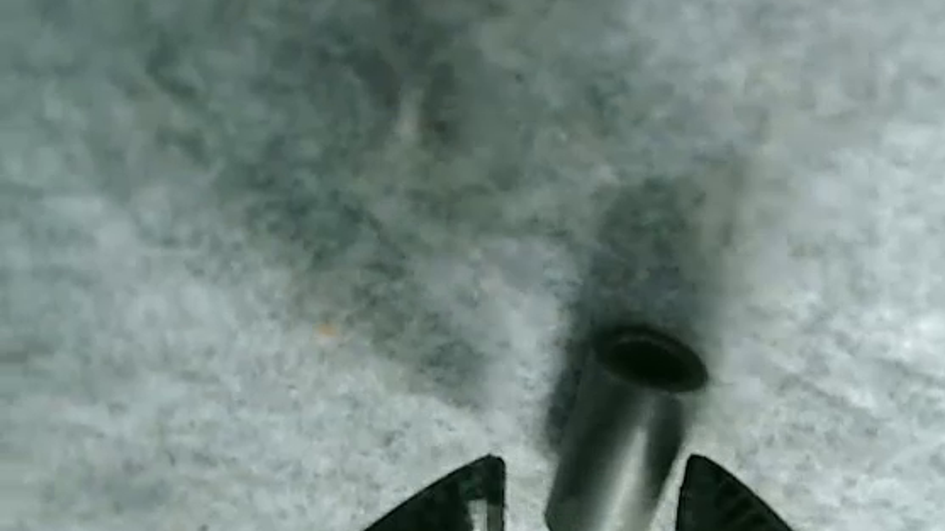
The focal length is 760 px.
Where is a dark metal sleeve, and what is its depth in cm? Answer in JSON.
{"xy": [620, 441], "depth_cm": 10.5}
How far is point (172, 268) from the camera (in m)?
0.121
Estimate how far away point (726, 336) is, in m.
0.116
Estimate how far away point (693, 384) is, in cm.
10.8
